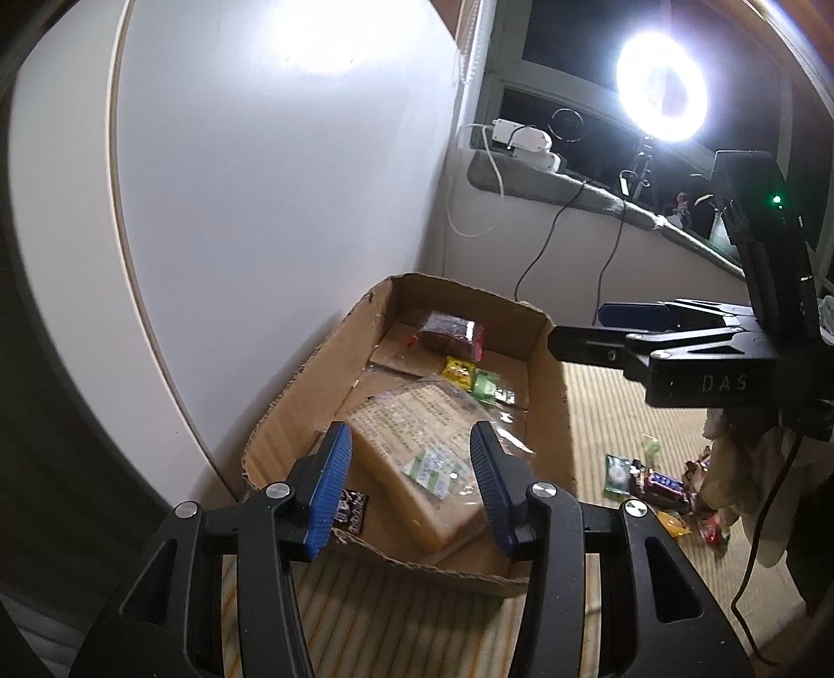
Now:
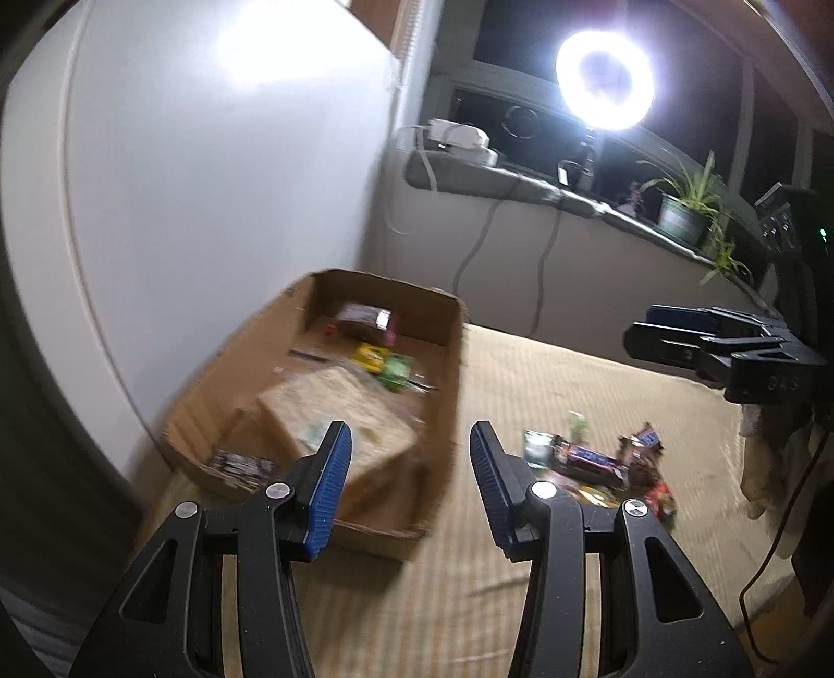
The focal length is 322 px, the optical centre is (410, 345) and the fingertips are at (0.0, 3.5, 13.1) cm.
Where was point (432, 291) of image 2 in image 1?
[519, 304]
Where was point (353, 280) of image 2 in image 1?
[434, 287]
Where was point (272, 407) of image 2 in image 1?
[366, 434]
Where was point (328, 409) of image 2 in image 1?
[432, 437]
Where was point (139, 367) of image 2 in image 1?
[200, 387]
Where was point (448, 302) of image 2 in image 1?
[536, 316]
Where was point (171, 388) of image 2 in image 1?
[238, 406]
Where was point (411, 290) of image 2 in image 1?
[496, 301]
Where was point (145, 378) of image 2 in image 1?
[209, 399]
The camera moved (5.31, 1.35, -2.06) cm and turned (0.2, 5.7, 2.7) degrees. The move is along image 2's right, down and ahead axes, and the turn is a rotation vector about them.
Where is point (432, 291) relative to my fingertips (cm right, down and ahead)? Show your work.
Same point in image 1: (519, 304)
Lens distortion: too large to triangulate
Estimated depth ≈ 33.5 cm
Right of the camera = (x − centre x) × depth ÷ focal length = (432 − 410) × 33.5 ÷ 322 = 2.3 cm
Down from the camera = (y − centre y) × depth ÷ focal length = (291 − 345) × 33.5 ÷ 322 = -5.6 cm
From the fingertips = (right, down, depth) − fingertips = (2.3, -5.6, 33.5) − (0.0, 3.5, 13.1) = (2.3, -9.1, 20.4) cm
Would the fingertips close on that exact spot? no
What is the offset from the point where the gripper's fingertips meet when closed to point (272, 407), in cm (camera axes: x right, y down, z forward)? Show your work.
Same point in image 1: (366, 434)
Lens distortion: too large to triangulate
Estimated depth ≈ 20.9 cm
Right of the camera ≈ -9.8 cm
Down from the camera ≈ 4.4 cm
From the fingertips = (right, down, depth) − fingertips = (-9.8, 4.4, 20.9) − (0.0, 3.5, 13.1) = (-9.8, 0.9, 7.8) cm
Would the fingertips close on that exact spot? no
